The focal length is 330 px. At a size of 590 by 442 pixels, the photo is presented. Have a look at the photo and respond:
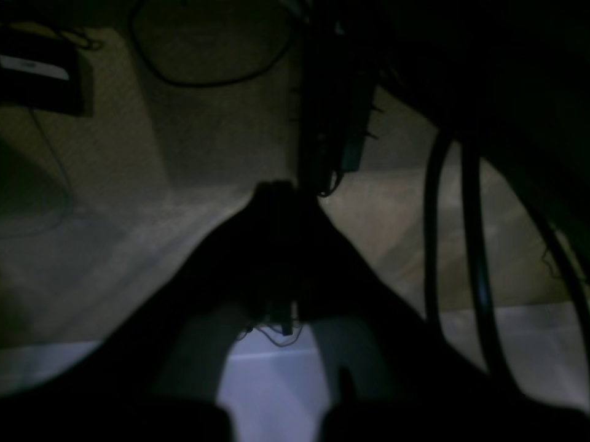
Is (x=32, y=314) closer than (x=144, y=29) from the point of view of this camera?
No

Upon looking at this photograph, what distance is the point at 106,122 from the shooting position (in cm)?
57.2

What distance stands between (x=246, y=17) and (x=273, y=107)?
14.4 centimetres

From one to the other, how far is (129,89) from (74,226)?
1.251 ft

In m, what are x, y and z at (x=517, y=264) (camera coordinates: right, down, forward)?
(0.698, 0.139, 1.087)

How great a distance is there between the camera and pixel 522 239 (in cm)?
100.8

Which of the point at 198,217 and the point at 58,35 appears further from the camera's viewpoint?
the point at 198,217

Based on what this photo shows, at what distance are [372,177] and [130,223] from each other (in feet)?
1.82

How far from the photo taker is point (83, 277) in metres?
0.86

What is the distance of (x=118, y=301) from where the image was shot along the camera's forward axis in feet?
3.12

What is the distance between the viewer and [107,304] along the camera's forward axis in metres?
0.96

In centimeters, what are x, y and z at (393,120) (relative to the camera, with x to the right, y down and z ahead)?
(18.9, -19.5, 65.8)

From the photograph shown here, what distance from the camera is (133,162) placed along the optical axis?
63.4 cm

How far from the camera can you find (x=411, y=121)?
2.186ft

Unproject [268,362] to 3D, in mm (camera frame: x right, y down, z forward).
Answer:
(-86, 461, 1078)

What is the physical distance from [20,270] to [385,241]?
95.3cm

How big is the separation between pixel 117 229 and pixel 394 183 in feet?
2.11

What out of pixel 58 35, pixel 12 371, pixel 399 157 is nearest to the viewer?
pixel 58 35

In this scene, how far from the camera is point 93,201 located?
0.69 m

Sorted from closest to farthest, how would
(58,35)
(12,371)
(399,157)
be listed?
(58,35), (399,157), (12,371)

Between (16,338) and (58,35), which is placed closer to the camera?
(58,35)

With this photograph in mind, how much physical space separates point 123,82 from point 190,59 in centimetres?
11.9

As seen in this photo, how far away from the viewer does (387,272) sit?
0.99m
